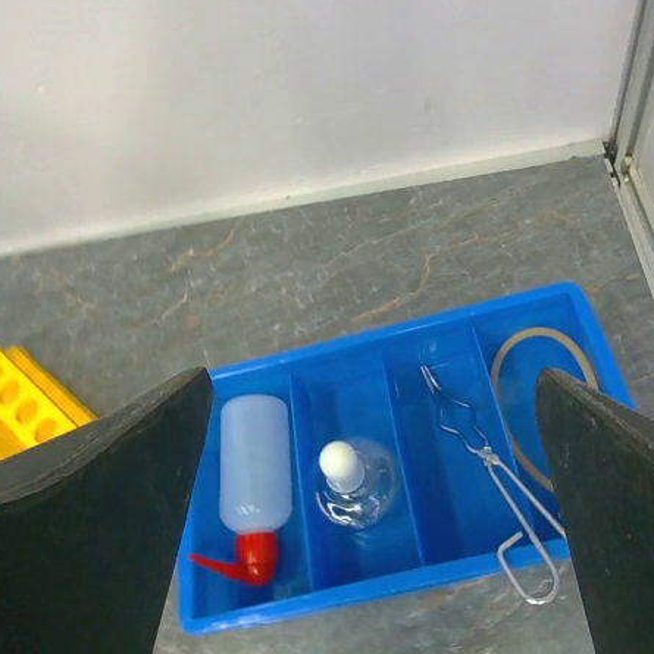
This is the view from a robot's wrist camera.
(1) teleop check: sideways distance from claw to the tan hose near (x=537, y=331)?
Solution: Right by 14.0 centimetres.
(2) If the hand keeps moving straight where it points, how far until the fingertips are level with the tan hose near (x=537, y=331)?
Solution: 22.3 centimetres.
